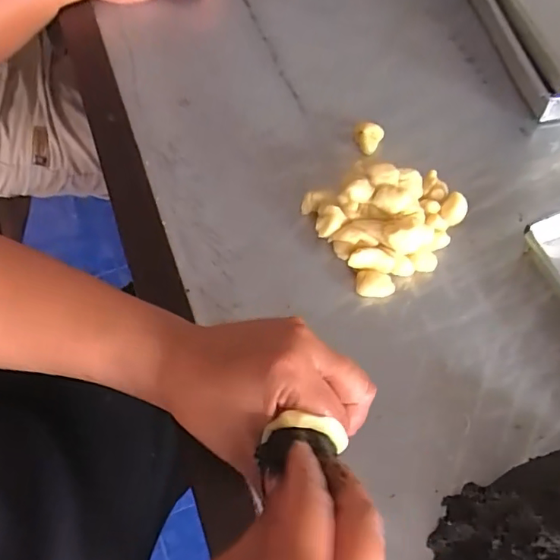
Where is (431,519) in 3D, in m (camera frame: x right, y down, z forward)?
(0.098, 0.153, 0.306)

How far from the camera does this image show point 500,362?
14.41 inches

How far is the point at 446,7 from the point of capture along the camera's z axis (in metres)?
0.572

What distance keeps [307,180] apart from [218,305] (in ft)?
0.458

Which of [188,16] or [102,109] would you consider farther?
[188,16]

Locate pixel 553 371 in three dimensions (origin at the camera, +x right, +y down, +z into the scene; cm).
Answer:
(20.0, 6.7, 35.6)

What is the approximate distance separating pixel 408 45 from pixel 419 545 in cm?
48.8

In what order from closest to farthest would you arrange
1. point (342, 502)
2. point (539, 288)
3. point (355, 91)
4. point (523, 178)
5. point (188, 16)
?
point (342, 502)
point (539, 288)
point (523, 178)
point (355, 91)
point (188, 16)

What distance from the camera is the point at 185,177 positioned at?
46.9 cm

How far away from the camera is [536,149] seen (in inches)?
18.87

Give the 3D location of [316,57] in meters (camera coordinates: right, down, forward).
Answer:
(0.038, -0.216, 0.541)

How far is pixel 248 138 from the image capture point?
1.632 ft

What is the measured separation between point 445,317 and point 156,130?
1.041 ft

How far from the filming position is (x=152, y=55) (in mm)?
562

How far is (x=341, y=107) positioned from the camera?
20.13 inches

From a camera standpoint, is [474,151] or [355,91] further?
[355,91]

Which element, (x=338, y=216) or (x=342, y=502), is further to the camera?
(x=338, y=216)

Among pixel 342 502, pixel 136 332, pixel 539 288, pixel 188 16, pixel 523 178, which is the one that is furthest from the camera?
pixel 188 16

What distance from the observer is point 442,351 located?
37.2 centimetres

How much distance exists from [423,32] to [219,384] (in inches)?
18.17

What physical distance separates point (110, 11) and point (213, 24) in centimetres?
10.6

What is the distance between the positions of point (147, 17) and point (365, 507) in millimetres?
556

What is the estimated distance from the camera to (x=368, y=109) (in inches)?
20.10
